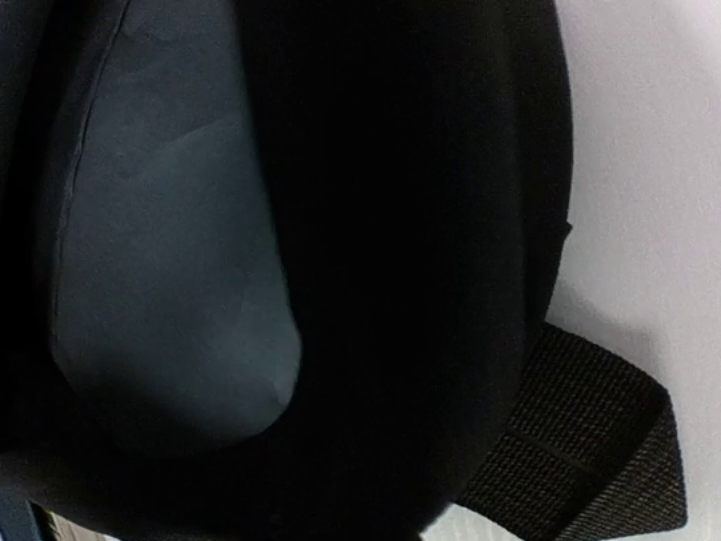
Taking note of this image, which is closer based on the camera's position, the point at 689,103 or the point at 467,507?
the point at 689,103

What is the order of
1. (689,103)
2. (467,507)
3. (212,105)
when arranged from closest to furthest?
(689,103) < (467,507) < (212,105)

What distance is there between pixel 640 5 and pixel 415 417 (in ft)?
0.355

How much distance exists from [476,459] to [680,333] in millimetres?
54

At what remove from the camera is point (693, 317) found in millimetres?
80

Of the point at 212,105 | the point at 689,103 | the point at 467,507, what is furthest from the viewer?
the point at 212,105

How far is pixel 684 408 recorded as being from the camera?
0.081 meters

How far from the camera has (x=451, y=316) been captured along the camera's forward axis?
9.7 centimetres

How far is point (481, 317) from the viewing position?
0.312 ft

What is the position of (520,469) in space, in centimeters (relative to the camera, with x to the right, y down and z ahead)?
(3.8, 4.7, 9.7)

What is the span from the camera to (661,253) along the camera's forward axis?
84 mm

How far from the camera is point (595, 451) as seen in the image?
0.290ft

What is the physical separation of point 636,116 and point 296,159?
0.085 meters

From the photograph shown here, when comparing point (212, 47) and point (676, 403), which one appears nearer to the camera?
point (676, 403)

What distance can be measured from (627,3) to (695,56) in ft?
0.065

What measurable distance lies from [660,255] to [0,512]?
1.619 ft

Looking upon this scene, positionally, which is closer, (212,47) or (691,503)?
(691,503)

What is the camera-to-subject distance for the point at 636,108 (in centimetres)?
8.4

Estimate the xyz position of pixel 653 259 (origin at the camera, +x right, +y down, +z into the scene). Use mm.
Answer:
(63, -2, 85)

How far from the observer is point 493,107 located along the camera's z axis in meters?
0.092

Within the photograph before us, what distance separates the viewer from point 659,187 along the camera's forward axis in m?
0.083

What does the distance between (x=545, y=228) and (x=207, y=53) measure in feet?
0.392

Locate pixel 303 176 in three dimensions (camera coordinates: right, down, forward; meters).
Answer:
(-0.015, -0.025, 0.119)
